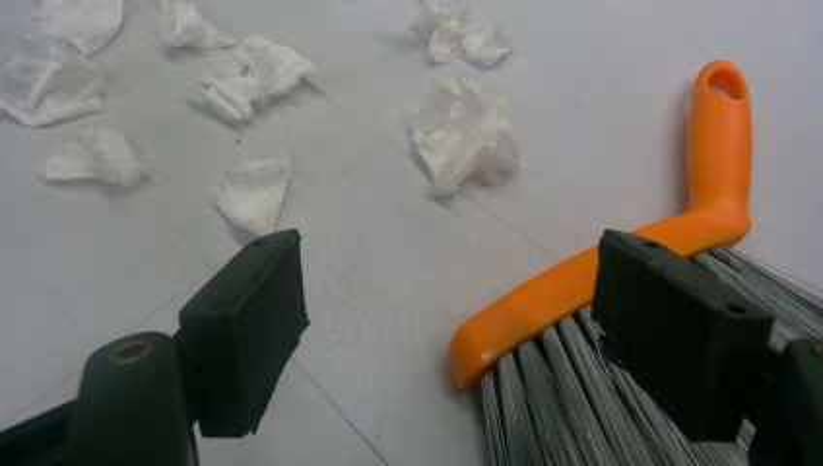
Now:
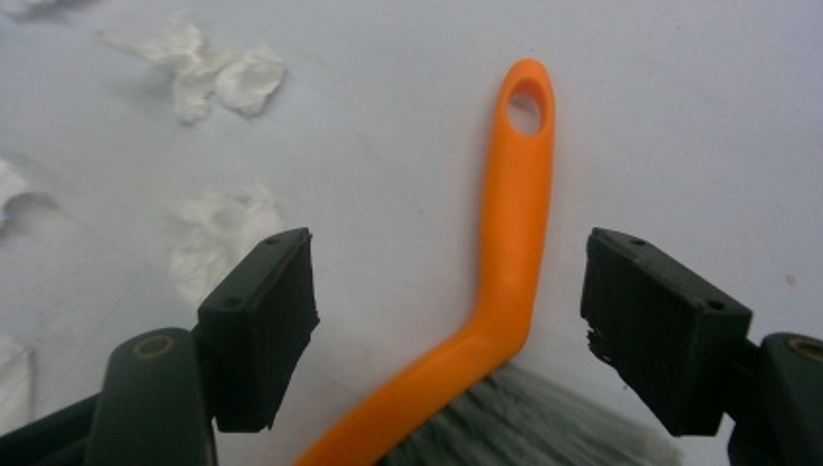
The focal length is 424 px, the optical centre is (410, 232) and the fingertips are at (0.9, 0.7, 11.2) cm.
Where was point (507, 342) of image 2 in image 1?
[735, 223]
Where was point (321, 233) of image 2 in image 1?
[539, 148]
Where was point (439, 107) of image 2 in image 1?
[639, 86]
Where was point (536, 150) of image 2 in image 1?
[738, 110]
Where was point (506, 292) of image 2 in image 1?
[726, 194]
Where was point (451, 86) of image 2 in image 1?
[649, 75]
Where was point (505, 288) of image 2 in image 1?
[725, 191]
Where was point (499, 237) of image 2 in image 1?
[711, 160]
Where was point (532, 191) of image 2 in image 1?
[738, 135]
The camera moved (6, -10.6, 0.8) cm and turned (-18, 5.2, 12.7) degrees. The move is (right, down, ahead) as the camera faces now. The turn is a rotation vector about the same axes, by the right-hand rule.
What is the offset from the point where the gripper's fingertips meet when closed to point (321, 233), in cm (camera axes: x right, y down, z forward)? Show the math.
In image 1: (539, 148)
Lens distortion: small
Without the rotation = (539, 148) rotated by (18, -5.2, -12.7) degrees = (473, -27)
Shift in y = -27 - 233 = -260 px
Pixels from centre = -27 - 232 = -259 px
Depth = (focal length * move down - pixels from centre * move ahead) / shift = (424 * (-10.6) - (-259) * 0.8) / (-260) = (-4494.4 - (-207.2)) / (-260) = -4287.2 / (-260) = 16.5 cm
Right of the camera = (x - centre x) * depth / focal length = (321 - 410) * 16.5 / 424 = -3.5 cm
Down from the camera = (y - centre y) * depth / focal length = (233 - 232) * 16.5 / 424 = 0.0 cm
From the fingertips = (right, down, depth) - fingertips = (-3.5, 0.0, 16.5) - (0.9, 0.7, 11.2) = (-4.4, -0.7, 5.3) cm
Between the fingers? no
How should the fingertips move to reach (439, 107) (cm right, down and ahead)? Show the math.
In image 1: (639, 86)
Lens distortion: small
Without the rotation = (639, 86) rotated by (18, -5.2, -12.7) degrees = (572, -129)
Shift in y = -129 - 107 = -236 px
Pixels from centre = -129 - 232 = -361 px
Depth = (focal length * move down - pixels from centre * move ahead) / shift = (424 * (-10.6) - (-361) * 0.8) / (-236) = (-4494.4 - (-288.8)) / (-236) = -4205.6 / (-236) = 17.8 cm
Right of the camera = (x - centre x) * depth / focal length = (439 - 410) * 17.8 / 424 = 1.2 cm
Down from the camera = (y - centre y) * depth / focal length = (107 - 232) * 17.8 / 424 = -5.2 cm
From the fingertips = (right, down, depth) - fingertips = (1.2, -5.2, 17.8) - (0.9, 0.7, 11.2) = (0.3, -5.9, 6.6) cm
Between the fingers? no
